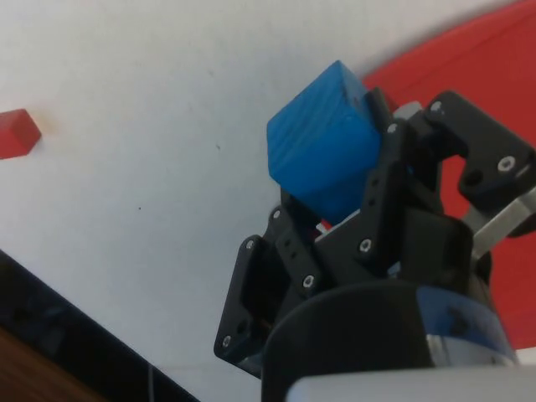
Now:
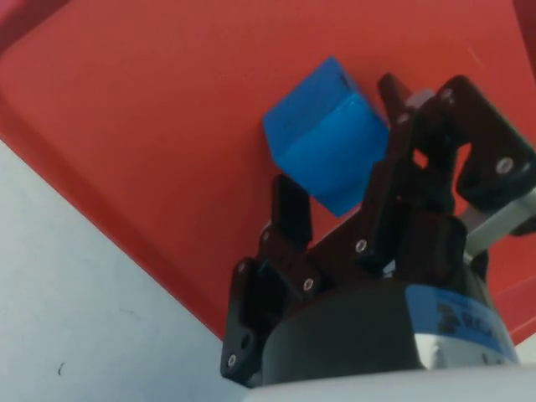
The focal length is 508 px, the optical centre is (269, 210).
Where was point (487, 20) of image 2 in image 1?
out of view
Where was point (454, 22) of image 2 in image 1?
out of view
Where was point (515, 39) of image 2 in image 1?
out of view
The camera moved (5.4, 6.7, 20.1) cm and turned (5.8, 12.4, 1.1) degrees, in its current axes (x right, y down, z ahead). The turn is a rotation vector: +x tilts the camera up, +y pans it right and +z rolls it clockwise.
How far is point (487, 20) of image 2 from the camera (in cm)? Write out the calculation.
Match in image 1: out of view, so can't triangulate
Estimated depth ~ 25.7 cm
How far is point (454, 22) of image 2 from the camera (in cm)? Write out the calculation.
Match in image 1: out of view, so can't triangulate
Estimated depth ~ 25.6 cm
